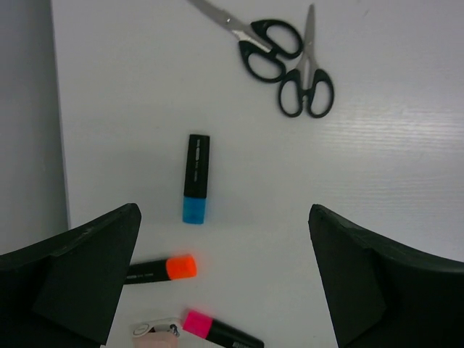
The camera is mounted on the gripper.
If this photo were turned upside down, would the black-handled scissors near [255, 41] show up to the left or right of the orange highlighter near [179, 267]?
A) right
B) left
B
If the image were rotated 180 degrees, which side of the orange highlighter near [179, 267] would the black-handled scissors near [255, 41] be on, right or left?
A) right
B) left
B
